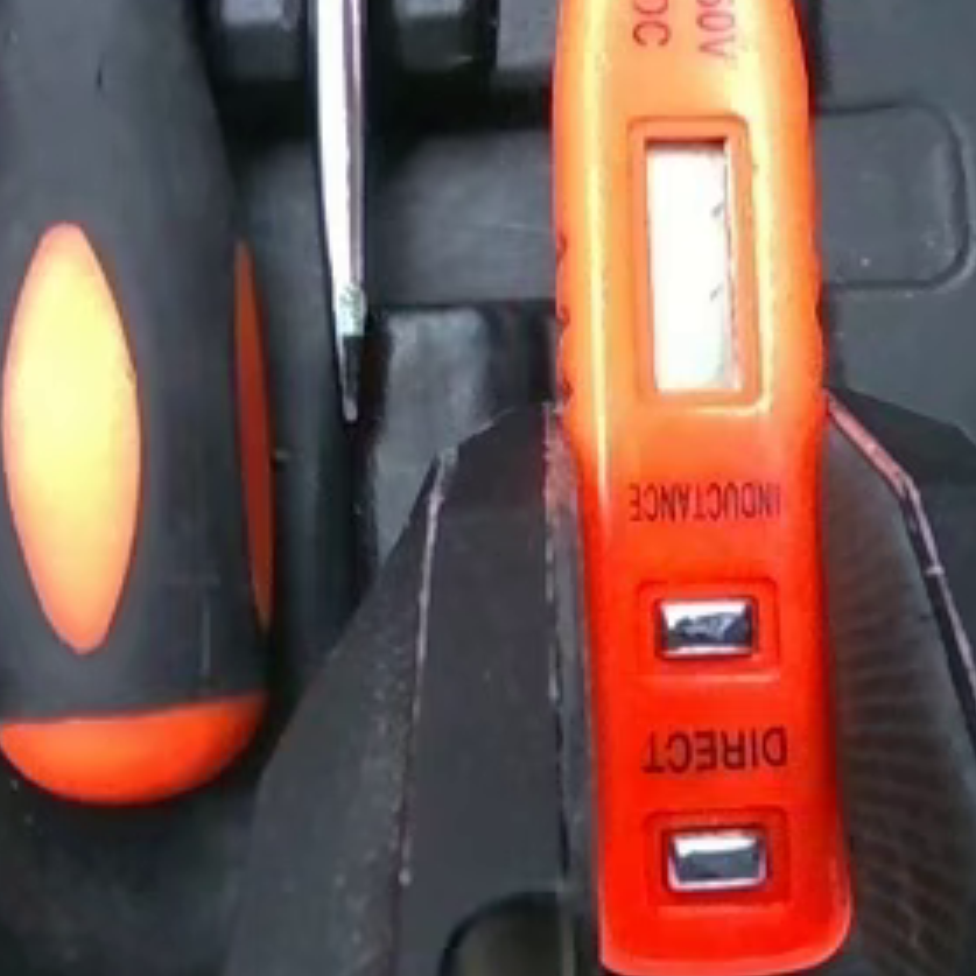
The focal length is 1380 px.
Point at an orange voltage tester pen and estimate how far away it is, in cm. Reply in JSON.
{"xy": [680, 176], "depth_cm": 9.3}
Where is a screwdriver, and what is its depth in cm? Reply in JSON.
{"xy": [106, 460], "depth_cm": 10.5}
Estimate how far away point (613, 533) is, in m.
0.089
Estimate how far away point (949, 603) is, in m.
0.068
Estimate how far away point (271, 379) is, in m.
0.119
